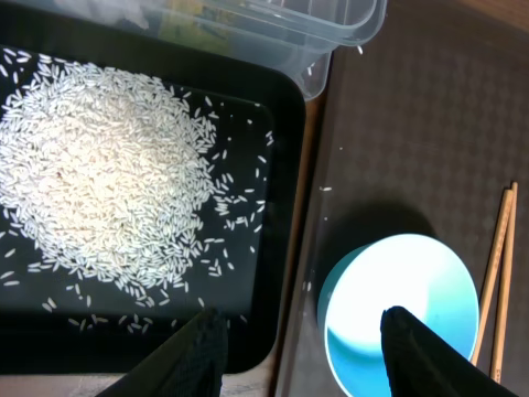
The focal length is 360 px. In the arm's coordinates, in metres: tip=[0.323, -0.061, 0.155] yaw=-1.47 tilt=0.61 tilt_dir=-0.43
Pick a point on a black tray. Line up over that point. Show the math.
Black tray: at (13, 340)
Going straight down, the gripper lands at: (221, 260)
Error right in the picture ≈ -0.120 m
Error up in the picture ≈ -0.044 m
Picture right, in the arm's axes = (cos(yaw), sin(yaw)) = (cos(-1.47), sin(-1.47)) = (0.101, -0.995)
Picture up, in the arm's axes = (-sin(yaw), cos(yaw)) = (0.995, 0.101)
Move = error right × picture right + error up × picture up = -0.120 × (0.101, -0.995) + (-0.044) × (0.995, 0.101) = (-0.056, 0.115) m
Target = tip + move = (0.323, -0.061) + (-0.056, 0.115) = (0.267, 0.054) m
Distance to move = √((-0.056)² + 0.115²) = 0.128 m
Lined up before the move (within 0.02 m)? 0.128 ≥ 0.02, so no
